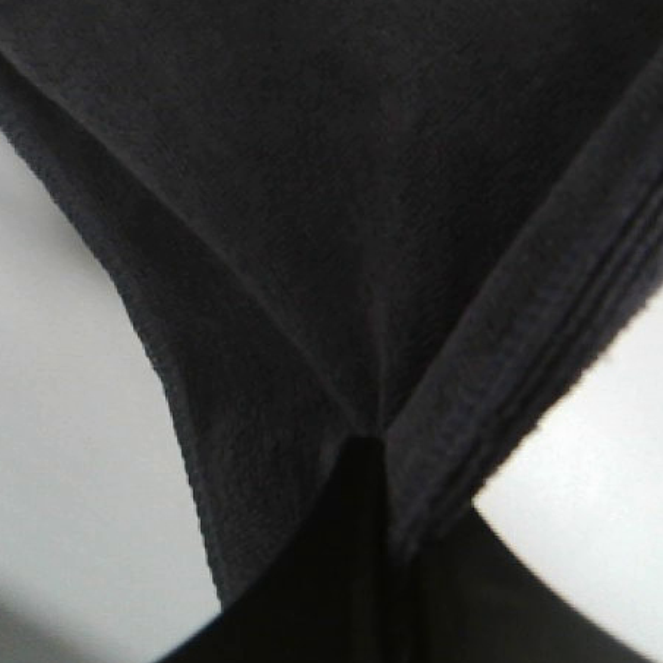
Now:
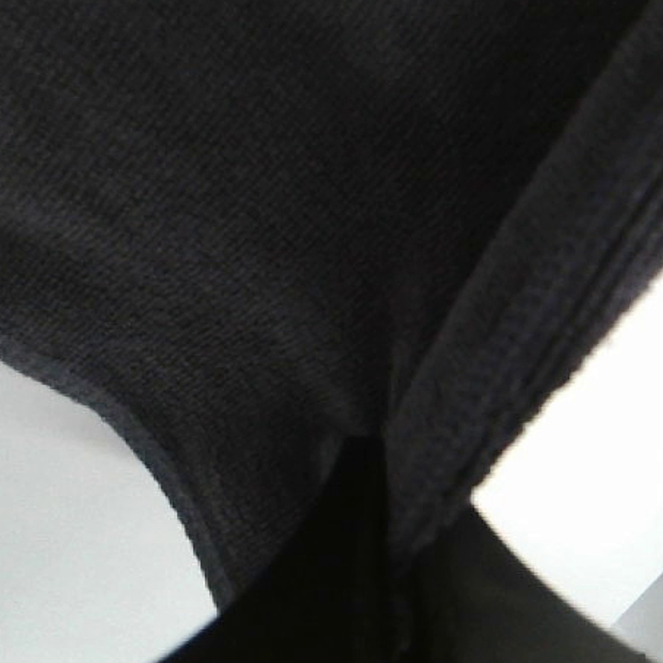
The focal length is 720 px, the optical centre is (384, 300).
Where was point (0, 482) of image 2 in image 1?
hidden
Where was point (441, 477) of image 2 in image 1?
on the gripper
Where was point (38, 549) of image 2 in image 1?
hidden
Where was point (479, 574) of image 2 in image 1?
on the gripper
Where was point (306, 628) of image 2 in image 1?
on the gripper
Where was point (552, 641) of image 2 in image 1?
on the gripper
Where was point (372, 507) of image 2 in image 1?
on the gripper
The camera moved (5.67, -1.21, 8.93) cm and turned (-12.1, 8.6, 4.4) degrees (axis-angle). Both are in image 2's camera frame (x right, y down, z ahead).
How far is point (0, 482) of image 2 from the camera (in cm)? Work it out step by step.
In image 1: hidden, so can't triangulate
Depth by eye ≈ 15.1 cm
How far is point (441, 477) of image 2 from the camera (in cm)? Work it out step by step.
In image 1: it moves with the camera, so can't triangulate
Depth by eye ≈ 8.9 cm
